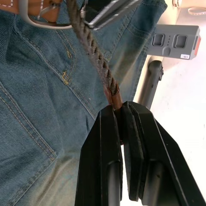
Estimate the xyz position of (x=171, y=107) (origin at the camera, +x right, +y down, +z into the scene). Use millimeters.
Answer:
(248, 16, 617)

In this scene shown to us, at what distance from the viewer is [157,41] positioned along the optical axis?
0.46 metres

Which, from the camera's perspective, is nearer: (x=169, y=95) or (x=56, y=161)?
(x=56, y=161)

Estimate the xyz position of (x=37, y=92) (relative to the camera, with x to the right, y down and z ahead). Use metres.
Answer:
(-0.073, -0.012, 0.187)

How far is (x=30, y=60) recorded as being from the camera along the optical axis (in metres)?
0.17

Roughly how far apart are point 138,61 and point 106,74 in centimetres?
37.8

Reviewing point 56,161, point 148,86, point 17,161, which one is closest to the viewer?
point 17,161

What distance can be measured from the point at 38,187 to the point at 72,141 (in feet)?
0.25

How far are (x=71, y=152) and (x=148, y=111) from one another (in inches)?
8.93

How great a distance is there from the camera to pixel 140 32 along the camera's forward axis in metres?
0.36

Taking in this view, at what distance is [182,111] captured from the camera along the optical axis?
23.69 inches

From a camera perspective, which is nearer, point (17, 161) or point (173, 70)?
point (17, 161)

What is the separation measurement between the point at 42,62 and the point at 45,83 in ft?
0.08

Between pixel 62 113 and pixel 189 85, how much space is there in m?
0.54

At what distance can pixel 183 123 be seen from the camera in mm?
592

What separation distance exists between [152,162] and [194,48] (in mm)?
458

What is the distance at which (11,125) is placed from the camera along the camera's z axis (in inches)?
6.82

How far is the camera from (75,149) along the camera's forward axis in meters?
0.29

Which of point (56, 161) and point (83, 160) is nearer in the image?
point (83, 160)

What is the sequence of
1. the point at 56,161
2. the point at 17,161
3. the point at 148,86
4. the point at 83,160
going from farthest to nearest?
1. the point at 148,86
2. the point at 56,161
3. the point at 17,161
4. the point at 83,160

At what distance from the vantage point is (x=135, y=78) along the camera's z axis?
457 mm

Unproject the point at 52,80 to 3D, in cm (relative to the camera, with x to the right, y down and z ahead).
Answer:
(-5.9, -2.7, 20.1)

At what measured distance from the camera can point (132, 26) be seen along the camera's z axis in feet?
1.13
